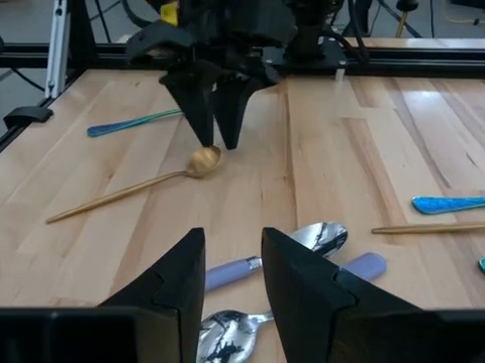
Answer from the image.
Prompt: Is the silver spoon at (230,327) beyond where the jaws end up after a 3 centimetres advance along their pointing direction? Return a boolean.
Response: true

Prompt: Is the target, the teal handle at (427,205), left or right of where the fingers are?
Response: right

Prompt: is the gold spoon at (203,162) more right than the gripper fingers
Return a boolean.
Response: false

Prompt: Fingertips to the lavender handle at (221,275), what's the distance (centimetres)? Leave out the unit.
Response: 13.9

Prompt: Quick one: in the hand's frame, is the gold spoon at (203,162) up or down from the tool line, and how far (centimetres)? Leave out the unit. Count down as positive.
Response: 4.1

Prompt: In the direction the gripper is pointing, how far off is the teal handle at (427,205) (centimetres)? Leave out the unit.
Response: 17.0

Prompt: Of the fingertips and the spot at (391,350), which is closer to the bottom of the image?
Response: the spot at (391,350)

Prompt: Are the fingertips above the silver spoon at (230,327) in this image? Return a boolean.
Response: true

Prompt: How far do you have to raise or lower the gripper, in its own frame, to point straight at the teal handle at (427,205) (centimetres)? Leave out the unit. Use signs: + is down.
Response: 6.5

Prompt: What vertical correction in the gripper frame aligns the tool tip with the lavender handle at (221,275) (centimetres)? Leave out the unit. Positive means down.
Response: 9.2

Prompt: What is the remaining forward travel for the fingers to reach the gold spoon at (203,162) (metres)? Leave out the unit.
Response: 0.220

